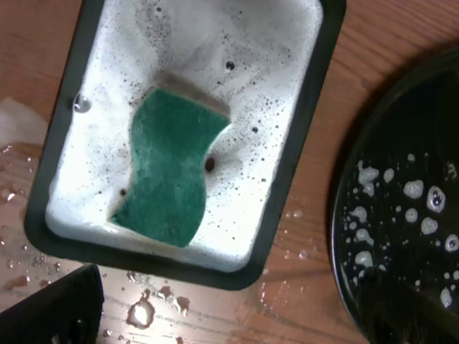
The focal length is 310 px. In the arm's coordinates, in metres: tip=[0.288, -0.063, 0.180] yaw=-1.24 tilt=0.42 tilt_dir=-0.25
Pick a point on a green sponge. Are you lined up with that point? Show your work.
Green sponge: pixel (165, 167)
Spot straight below the gripper: (180, 192)
Gap right in the picture ≈ -0.012 m
Gap up in the picture ≈ 0.020 m
Picture right, in the arm's axes = (cos(yaw), sin(yaw)) = (cos(-1.24), sin(-1.24)) = (0.325, -0.946)
Picture up, in the arm's axes = (-sin(yaw), cos(yaw)) = (0.946, 0.325)
Move = gap right × picture right + gap up × picture up = -0.012 × (0.325, -0.946) + 0.020 × (0.946, 0.325) = (0.015, 0.018) m
Goal = tip + move = (0.288, -0.063) + (0.015, 0.018) = (0.303, -0.045) m
Distance to move = √(0.015² + 0.018²) = 0.023 m
Lined up (within 0.02 m)? 0.023 ≥ 0.02, so no
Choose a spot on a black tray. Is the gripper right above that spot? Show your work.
Black tray: pixel (401, 238)
Spot straight below the gripper: (180, 192)
Gap right in the picture ≈ 0.234 m
Gap up in the picture ≈ -0.060 m
Picture right, in the arm's axes = (cos(yaw), sin(yaw)) = (cos(-1.24), sin(-1.24)) = (0.325, -0.946)
Picture up, in the arm's axes = (-sin(yaw), cos(yaw)) = (0.946, 0.325)
Move = gap right × picture right + gap up × picture up = 0.234 × (0.325, -0.946) + (-0.060) × (0.946, 0.325) = (0.019, -0.241) m
Goal = tip + move = (0.288, -0.063) + (0.019, -0.241) = (0.307, -0.304) m
Distance to move = √(0.019² + (-0.241)²) = 0.242 m
Lined up (within 0.02 m)? 0.242 ≥ 0.02, so no
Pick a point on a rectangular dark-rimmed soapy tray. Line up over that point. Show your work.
Rectangular dark-rimmed soapy tray: pixel (299, 143)
Spot straight below the gripper: (180, 192)
Gap right in the picture ≈ 0.111 m
Gap up in the picture ≈ 0.039 m
Picture right, in the arm's axes = (cos(yaw), sin(yaw)) = (cos(-1.24), sin(-1.24)) = (0.325, -0.946)
Picture up, in the arm's axes = (-sin(yaw), cos(yaw)) = (0.946, 0.325)
Move = gap right × picture right + gap up × picture up = 0.111 × (0.325, -0.946) + 0.039 × (0.946, 0.325) = (0.073, -0.092) m
Goal = tip + move = (0.288, -0.063) + (0.073, -0.092) = (0.361, -0.155) m
Distance to move = √(0.073² + (-0.092)²) = 0.117 m
Lined up before moving (within 0.02 m)? 0.117 ≥ 0.02, so no
